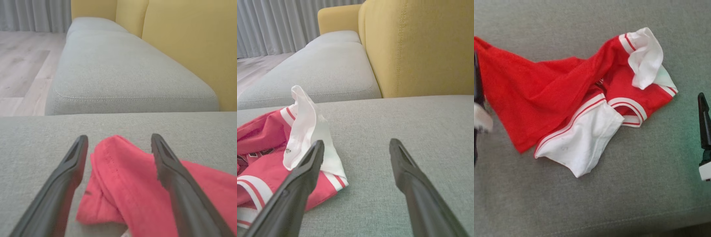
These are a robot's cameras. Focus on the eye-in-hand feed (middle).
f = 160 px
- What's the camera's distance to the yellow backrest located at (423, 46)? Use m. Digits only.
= 0.452
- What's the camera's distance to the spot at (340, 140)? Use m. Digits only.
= 0.263
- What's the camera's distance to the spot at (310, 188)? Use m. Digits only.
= 0.080
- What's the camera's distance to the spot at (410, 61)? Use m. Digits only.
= 0.480
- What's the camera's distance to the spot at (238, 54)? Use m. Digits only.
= 3.612
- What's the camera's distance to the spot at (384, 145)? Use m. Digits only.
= 0.247
